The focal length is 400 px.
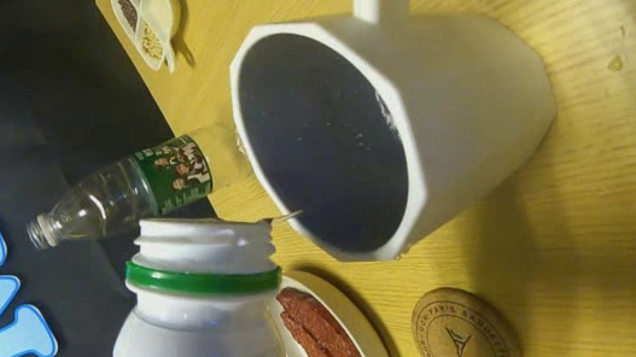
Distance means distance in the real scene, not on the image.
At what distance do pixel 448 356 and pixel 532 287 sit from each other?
0.346 ft

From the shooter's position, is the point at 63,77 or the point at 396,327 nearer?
the point at 396,327

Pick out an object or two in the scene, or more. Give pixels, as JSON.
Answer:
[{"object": "big white cup", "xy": [392, 133]}]

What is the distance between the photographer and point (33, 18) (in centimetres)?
62.6

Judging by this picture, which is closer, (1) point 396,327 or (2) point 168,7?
(1) point 396,327

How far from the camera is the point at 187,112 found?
1.611 ft

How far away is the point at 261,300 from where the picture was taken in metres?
0.092

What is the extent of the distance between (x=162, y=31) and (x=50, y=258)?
17.75 inches

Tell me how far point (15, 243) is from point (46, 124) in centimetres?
25.1

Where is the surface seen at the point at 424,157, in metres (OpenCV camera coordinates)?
(0.025, -0.007, 0.092)

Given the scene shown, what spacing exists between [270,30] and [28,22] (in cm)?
83.8

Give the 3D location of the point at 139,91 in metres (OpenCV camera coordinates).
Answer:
(-0.309, -0.198, 0.663)

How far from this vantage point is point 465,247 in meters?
0.213

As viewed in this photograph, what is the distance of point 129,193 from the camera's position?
0.276 m

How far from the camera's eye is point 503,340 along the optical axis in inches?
7.90

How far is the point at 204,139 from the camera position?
33.3 centimetres

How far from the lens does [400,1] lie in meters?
0.103

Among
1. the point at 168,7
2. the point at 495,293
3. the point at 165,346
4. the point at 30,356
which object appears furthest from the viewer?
the point at 30,356
